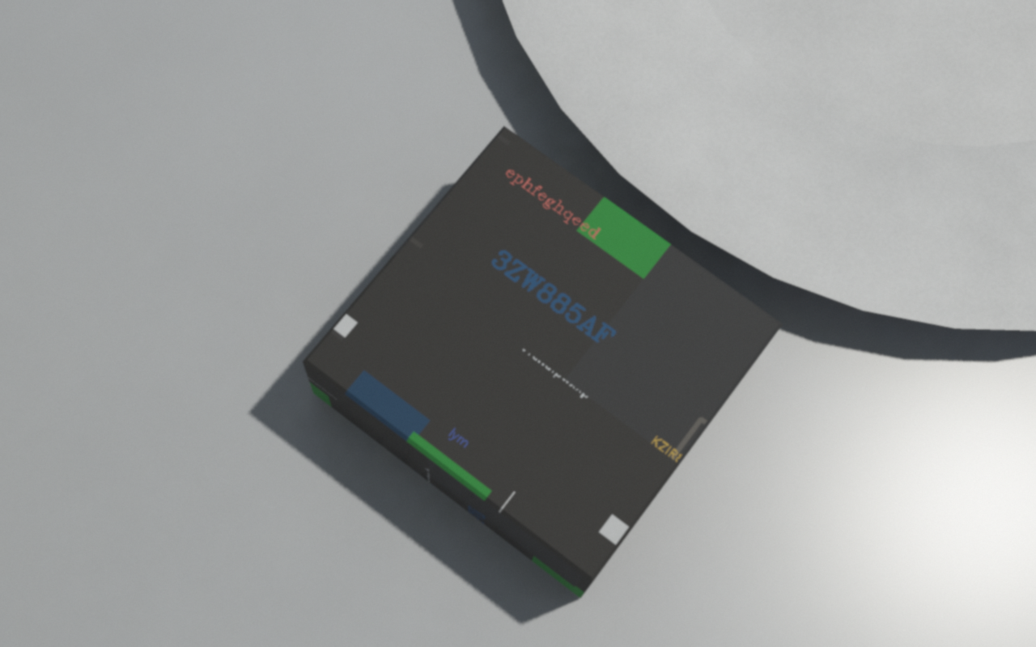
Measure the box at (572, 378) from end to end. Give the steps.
True size ≈ 7.7 cm
Opposite edges: (399, 249), (682, 461)
Size in the image = sqrt((682 - 399)^2 + (461 - 249)^2) = 354 px
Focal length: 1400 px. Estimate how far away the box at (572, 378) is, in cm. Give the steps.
Depth = focal length * true size / size in the image = 1400 * 7.7 / 354 = 30.5 cm
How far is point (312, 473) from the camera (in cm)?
31.9
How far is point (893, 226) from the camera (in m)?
0.331
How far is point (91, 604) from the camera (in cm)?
30.8
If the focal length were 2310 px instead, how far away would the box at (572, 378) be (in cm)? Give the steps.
Depth = focal length * true size / size in the image = 2310 * 7.7 / 354 = 50.2 cm
